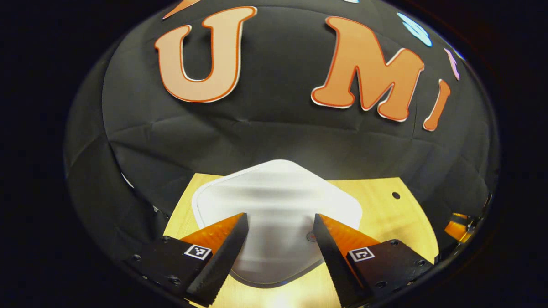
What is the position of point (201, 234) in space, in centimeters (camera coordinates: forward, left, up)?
(9.3, 6.2, -7.5)

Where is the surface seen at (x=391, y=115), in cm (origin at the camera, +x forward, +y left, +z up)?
(34.5, -37.8, 14.7)

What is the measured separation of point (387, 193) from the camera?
0.536 meters

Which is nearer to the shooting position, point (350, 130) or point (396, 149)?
point (350, 130)

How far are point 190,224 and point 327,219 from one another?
0.512 metres

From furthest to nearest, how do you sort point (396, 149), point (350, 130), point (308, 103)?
point (396, 149) > point (350, 130) > point (308, 103)

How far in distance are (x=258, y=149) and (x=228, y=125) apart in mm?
132

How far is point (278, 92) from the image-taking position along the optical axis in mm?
333

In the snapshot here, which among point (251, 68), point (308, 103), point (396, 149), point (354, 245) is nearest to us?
point (354, 245)

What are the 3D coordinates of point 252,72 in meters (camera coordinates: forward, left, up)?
(0.297, 0.055, 0.220)

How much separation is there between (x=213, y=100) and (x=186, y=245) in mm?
373

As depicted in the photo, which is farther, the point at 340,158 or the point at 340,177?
the point at 340,177

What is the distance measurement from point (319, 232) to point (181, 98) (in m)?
0.460

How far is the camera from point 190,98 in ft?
1.086

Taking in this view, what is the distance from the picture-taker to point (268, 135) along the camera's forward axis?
1.417 feet

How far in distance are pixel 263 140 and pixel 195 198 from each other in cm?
28.6

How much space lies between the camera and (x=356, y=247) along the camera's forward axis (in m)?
0.071

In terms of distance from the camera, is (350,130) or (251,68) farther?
(350,130)

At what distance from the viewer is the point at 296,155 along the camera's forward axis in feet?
1.603

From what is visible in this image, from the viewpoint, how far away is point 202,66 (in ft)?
0.908

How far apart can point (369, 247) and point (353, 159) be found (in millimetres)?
508

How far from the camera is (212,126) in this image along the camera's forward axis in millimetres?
415

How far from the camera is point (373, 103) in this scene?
32.6 cm
